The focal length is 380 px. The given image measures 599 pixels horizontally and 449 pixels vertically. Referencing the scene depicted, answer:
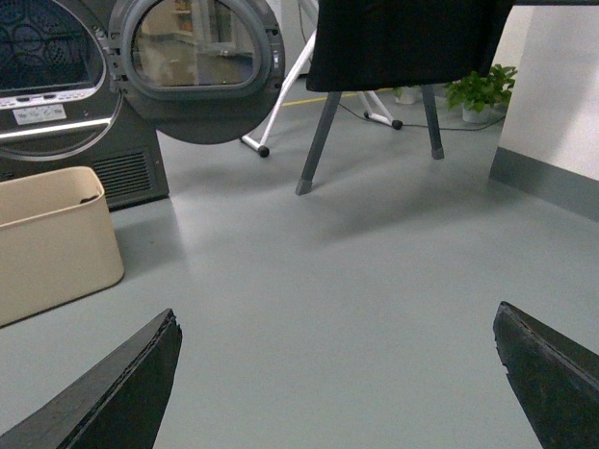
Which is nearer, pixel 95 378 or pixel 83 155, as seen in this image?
pixel 95 378

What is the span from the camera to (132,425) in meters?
0.076

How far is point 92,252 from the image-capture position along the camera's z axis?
2.818ft

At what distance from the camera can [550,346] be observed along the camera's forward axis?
7.9 centimetres

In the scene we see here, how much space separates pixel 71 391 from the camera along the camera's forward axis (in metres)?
0.070

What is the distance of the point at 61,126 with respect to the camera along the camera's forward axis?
107.4cm

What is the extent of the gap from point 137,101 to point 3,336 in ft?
2.238

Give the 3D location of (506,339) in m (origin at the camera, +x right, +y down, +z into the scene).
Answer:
(0.051, 0.029, 0.094)

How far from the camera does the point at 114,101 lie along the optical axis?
43.86 inches

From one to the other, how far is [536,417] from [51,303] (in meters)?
0.987

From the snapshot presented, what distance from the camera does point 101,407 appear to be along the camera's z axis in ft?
0.218

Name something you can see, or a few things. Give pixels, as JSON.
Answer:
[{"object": "hamper", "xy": [45, 244]}]

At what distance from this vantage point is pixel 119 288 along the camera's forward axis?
3.010 ft

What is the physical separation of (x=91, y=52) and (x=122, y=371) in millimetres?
1300

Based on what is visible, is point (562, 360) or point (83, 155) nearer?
point (562, 360)

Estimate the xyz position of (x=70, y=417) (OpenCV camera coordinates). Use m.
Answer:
(-0.038, 0.033, 0.063)

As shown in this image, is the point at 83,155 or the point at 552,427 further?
the point at 83,155
